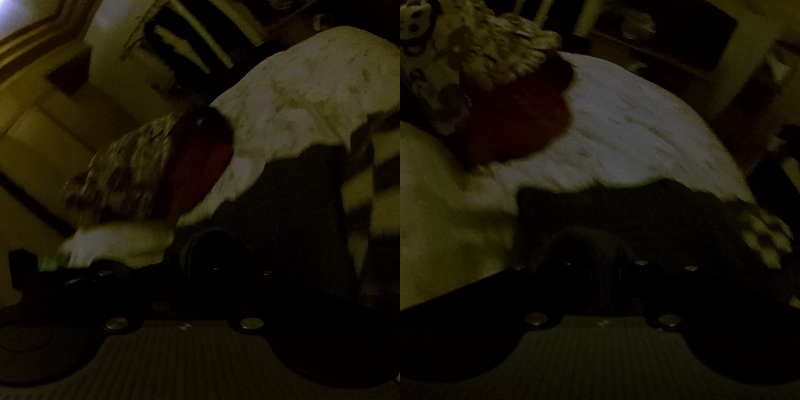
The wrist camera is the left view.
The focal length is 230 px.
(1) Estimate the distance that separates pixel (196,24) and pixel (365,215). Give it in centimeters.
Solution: ~211.6 centimeters
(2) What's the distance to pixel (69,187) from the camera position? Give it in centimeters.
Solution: ~67.2 centimeters
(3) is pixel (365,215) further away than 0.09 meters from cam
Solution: Yes
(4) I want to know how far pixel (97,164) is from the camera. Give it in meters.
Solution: ~0.673 meters
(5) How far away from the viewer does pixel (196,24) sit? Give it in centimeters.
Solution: ~159.5 centimeters
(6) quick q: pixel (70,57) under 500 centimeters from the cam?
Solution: Yes
